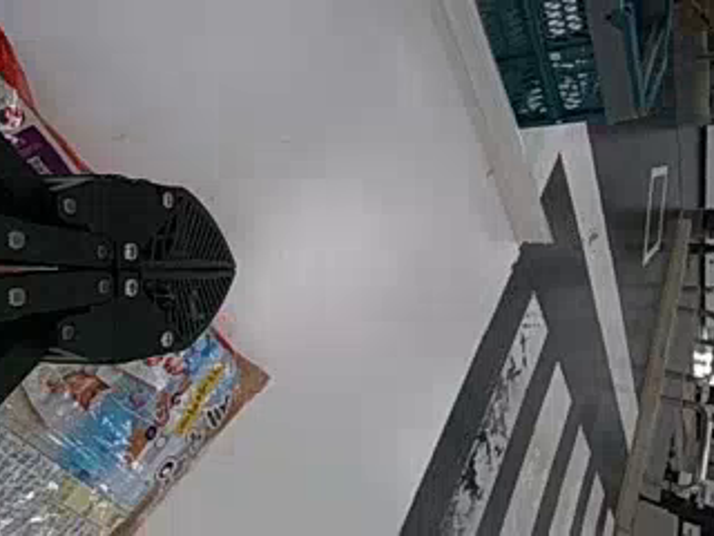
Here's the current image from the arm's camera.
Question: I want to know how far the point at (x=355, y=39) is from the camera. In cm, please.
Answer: 38.9 centimetres

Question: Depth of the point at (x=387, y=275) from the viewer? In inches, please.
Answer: 17.4 inches

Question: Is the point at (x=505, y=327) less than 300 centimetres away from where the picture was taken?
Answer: yes

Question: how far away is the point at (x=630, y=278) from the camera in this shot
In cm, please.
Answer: 484.2 centimetres

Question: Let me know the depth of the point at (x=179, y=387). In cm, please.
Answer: 24.5 centimetres

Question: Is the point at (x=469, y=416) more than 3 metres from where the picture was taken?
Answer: no

